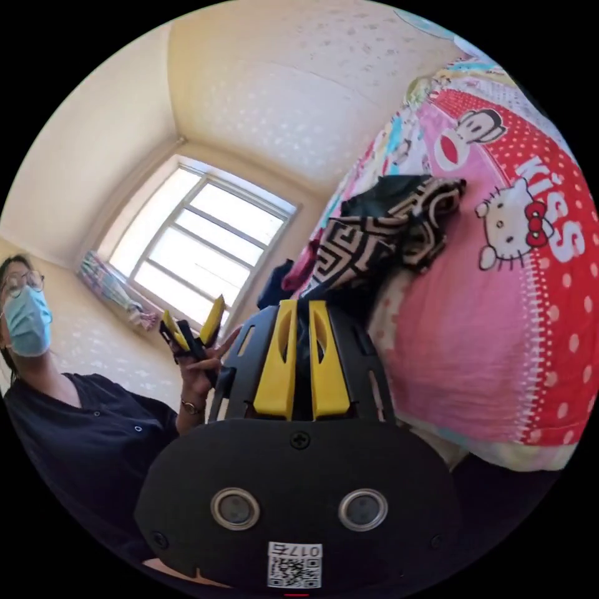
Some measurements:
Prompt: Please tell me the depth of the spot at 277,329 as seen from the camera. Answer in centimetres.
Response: 9.2

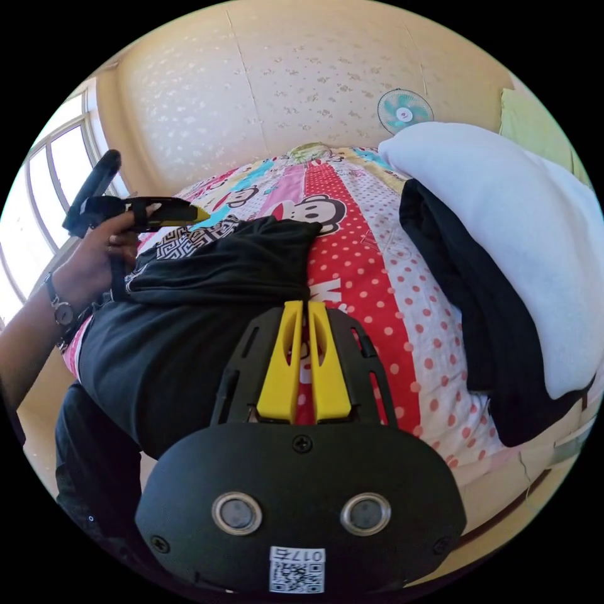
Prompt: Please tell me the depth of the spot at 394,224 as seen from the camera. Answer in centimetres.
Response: 22.1

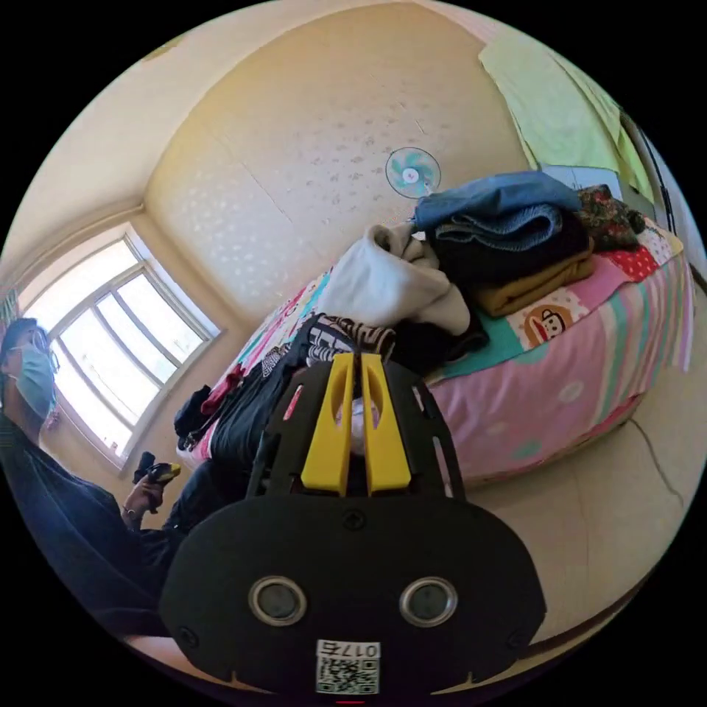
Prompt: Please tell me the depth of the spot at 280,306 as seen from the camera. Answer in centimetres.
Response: 181.9

